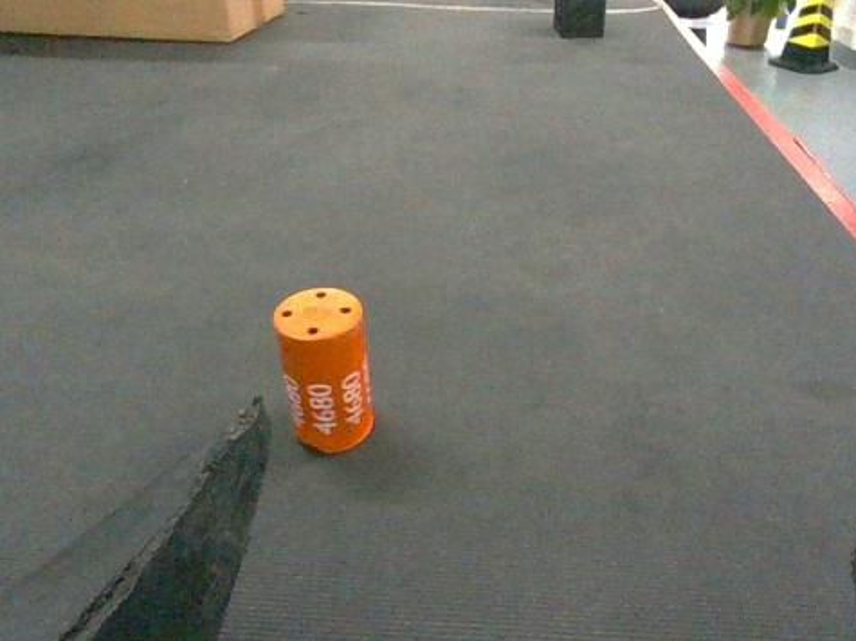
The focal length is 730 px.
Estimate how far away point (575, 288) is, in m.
0.54
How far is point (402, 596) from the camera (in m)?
0.32
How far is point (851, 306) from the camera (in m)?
0.53
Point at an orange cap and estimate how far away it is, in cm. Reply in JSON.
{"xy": [323, 370], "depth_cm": 36.0}
